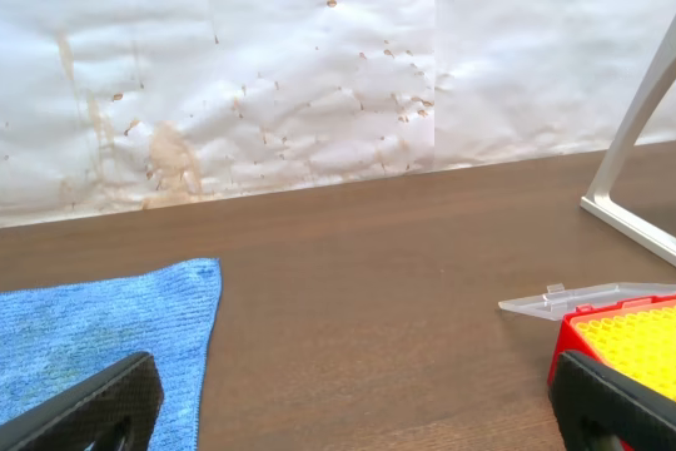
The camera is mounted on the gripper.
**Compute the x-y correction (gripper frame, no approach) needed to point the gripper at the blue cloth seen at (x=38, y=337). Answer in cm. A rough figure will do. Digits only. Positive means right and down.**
-29, 17

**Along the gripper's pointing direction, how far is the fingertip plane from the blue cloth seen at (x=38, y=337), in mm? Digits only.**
187

